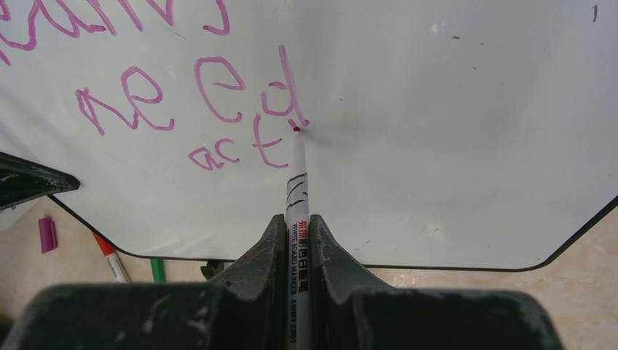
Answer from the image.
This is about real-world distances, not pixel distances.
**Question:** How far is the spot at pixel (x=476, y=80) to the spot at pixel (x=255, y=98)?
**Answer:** 0.104m

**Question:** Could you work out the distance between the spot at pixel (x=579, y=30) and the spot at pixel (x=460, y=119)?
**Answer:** 0.055m

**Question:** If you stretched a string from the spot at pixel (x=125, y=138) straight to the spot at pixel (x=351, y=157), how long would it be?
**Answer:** 0.139m

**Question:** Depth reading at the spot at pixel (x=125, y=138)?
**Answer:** 0.192m

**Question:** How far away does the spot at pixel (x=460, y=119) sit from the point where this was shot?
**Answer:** 0.159m

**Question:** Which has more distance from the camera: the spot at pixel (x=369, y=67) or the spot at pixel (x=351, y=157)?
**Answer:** the spot at pixel (x=351, y=157)

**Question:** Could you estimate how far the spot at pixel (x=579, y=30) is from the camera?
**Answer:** 0.120m

